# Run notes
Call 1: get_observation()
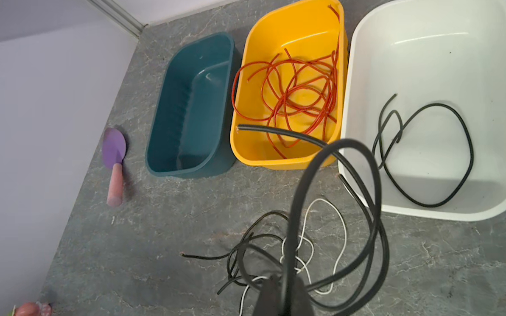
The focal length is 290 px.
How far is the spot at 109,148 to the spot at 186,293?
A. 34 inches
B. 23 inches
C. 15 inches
C. 15 inches
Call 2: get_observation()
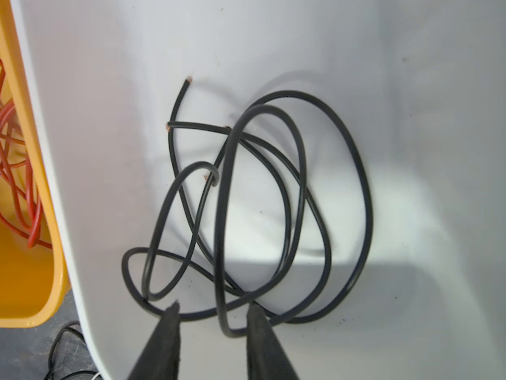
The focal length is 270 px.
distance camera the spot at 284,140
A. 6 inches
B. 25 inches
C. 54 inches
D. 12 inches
A. 6 inches
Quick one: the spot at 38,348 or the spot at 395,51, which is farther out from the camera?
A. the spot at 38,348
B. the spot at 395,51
A. the spot at 38,348
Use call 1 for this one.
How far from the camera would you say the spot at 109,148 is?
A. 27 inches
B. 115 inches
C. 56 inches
A. 27 inches
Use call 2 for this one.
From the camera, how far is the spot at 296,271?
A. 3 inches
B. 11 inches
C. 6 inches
C. 6 inches
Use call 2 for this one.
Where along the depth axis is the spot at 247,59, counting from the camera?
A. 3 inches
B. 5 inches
B. 5 inches
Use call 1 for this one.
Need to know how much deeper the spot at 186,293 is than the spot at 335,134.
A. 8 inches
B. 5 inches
B. 5 inches
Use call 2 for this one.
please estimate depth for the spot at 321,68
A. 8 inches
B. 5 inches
B. 5 inches
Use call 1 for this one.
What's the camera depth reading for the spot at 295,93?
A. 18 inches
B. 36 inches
A. 18 inches
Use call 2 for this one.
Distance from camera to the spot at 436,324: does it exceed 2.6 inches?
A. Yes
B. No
A. Yes
